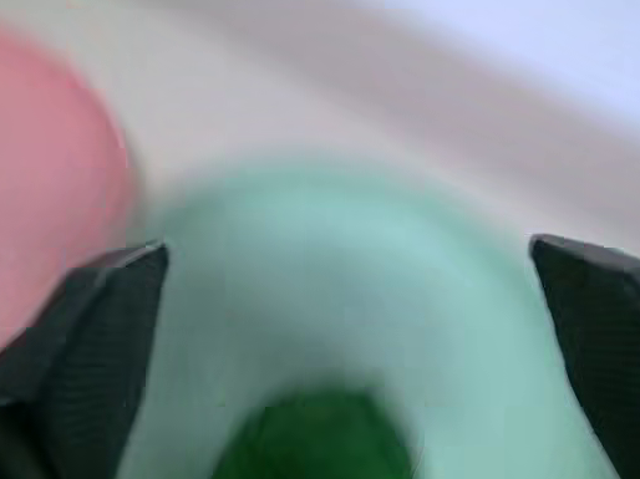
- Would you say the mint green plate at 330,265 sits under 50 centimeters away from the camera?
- yes
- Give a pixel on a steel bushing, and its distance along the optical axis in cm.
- I don't see any steel bushing in this image.
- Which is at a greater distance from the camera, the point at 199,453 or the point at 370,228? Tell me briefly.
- The point at 370,228, I'd say.
